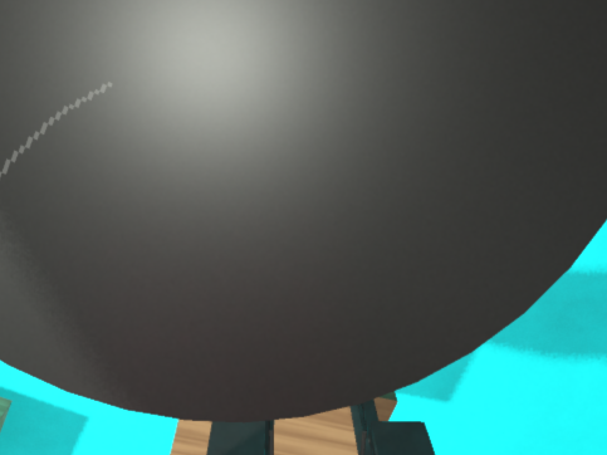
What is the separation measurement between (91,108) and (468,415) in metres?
0.294

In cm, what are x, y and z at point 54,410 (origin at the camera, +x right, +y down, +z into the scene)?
(-13.8, 10.1, 25.0)

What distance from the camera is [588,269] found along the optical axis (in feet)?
0.764

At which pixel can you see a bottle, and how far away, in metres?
(258,130), 0.015 metres

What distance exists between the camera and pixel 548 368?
0.258 meters

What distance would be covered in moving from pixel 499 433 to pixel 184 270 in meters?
0.307

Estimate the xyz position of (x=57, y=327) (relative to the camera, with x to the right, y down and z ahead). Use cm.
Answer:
(-1.0, 0.4, 1.8)

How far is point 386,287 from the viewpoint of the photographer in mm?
18

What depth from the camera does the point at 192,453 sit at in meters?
0.173

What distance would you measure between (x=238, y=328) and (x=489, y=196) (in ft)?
0.036

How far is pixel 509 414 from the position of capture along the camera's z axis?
0.886 ft

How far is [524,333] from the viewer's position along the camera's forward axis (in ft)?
0.810

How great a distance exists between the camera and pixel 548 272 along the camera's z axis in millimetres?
18

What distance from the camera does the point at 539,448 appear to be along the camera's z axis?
0.283m
